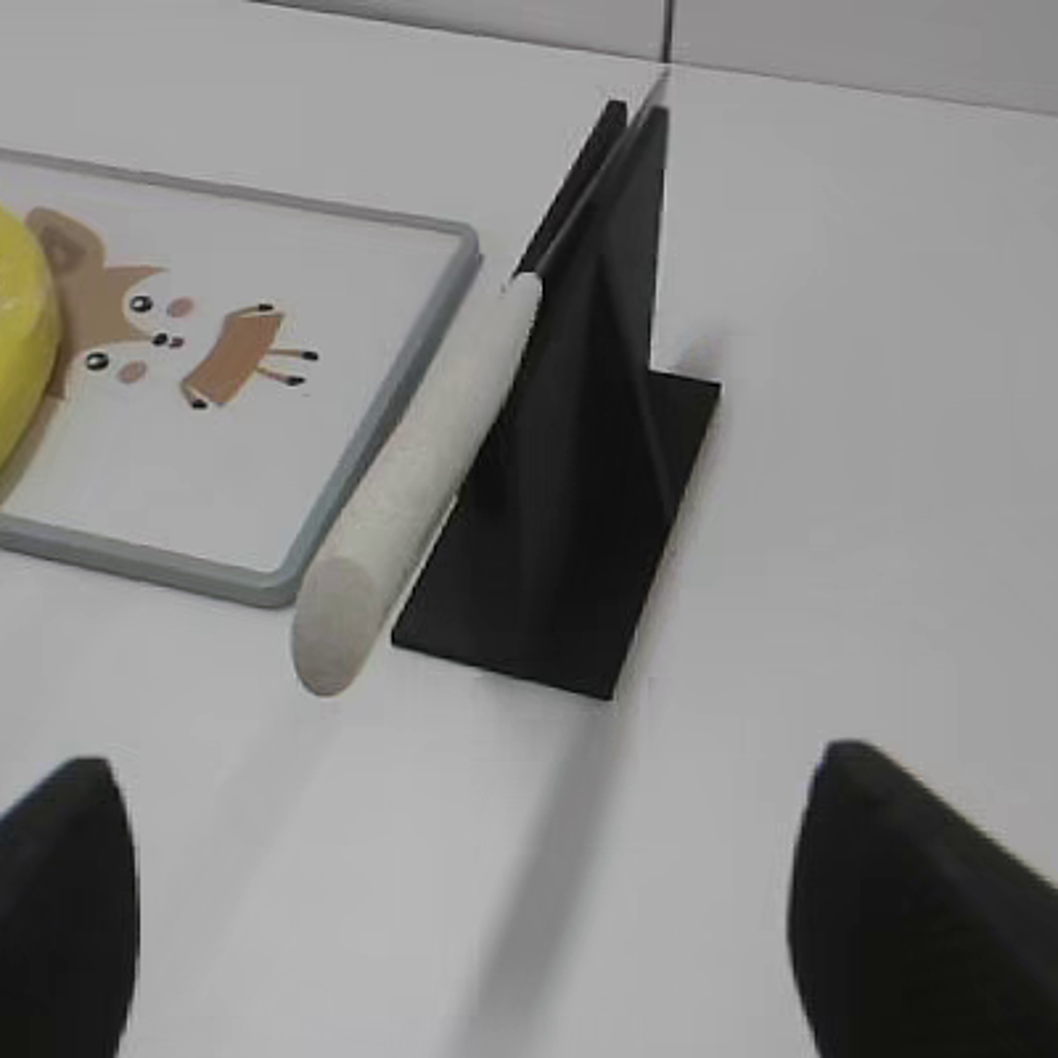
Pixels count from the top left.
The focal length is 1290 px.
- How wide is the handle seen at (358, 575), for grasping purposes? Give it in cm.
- 1.9 centimetres
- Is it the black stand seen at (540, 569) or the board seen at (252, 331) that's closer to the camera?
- The black stand
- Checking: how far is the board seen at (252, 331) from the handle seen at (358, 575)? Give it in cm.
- 29.1 centimetres
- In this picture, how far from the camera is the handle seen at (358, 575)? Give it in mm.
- 271 millimetres
